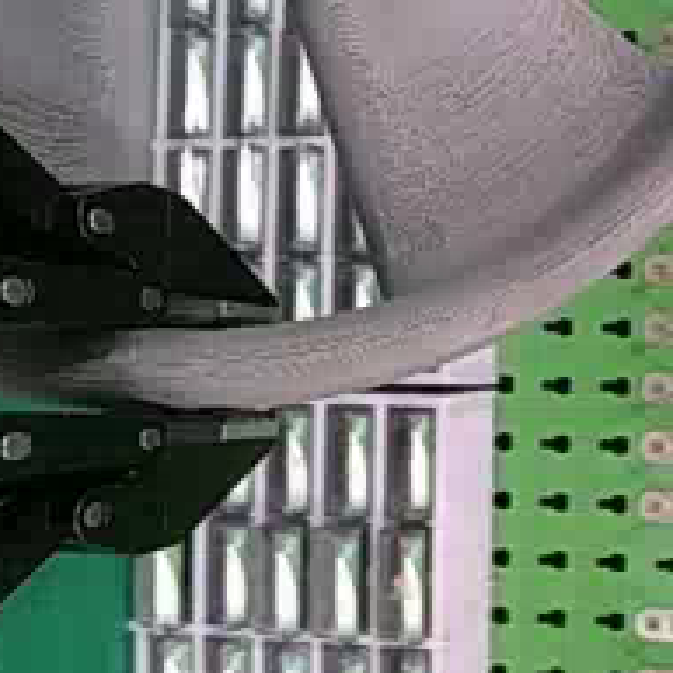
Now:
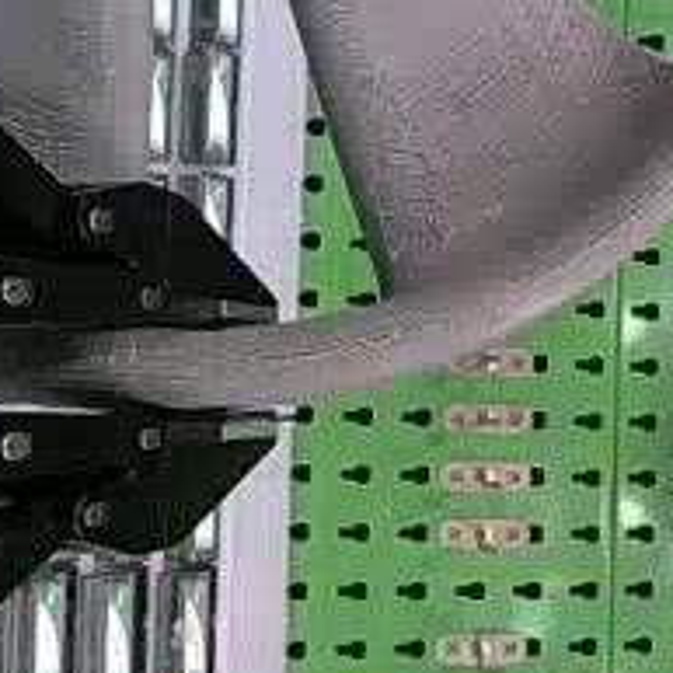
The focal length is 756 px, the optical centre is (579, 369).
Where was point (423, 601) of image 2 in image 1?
[623, 573]
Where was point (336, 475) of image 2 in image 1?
[536, 444]
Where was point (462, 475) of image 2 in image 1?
[661, 446]
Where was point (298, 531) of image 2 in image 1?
[500, 499]
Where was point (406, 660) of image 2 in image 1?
[606, 632]
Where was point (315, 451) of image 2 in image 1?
[515, 420]
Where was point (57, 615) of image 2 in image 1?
[295, 564]
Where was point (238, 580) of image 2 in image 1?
[451, 540]
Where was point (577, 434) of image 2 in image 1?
out of view
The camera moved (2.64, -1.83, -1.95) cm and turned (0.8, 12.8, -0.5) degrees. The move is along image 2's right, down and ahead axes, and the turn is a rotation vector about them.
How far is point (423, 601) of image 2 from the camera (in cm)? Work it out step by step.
Same point in image 1: (623, 573)
Lens distortion: small
Without the rotation = (623, 573) rotated by (-0.8, -12.8, 0.5) degrees = (451, 587)
Shift in x = 451 − 423 = 28 px
Pixels from centre = 451 − 579 = -128 px
Depth = (focal length × move right − pixels from centre × move ahead) ÷ shift = (756 × 2.64 − (-128) × (-1.95)) ÷ 28 = (1995.84 − 249.6) ÷ 28 = 1746.24 ÷ 28 = 62.4 cm
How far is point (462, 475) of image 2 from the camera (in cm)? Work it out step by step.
Same point in image 1: (661, 446)
Lens distortion: small
Without the rotation = (661, 446) rotated by (-0.8, -12.8, 0.5) degrees = (491, 457)
Shift in x = 491 − 462 = 29 px
Pixels from centre = 491 − 579 = -88 px
Depth = (focal length × move right − pixels from centre × move ahead) ÷ shift = (756 × 2.64 − (-88) × (-1.95)) ÷ 29 = (1995.84 − 171.6) ÷ 29 = 1824.24 ÷ 29 = 62.9 cm
